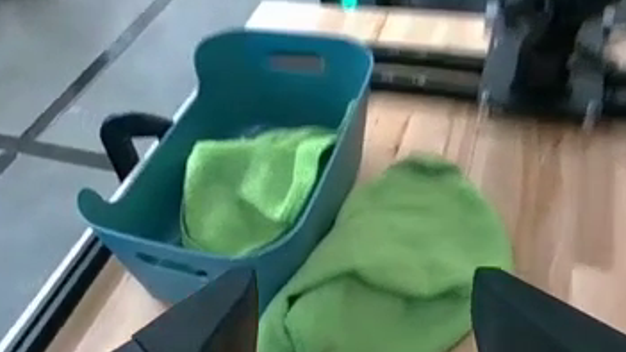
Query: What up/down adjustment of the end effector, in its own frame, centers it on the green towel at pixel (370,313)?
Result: down: 0.178 m
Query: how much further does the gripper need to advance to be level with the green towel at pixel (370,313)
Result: approximately 0.286 m
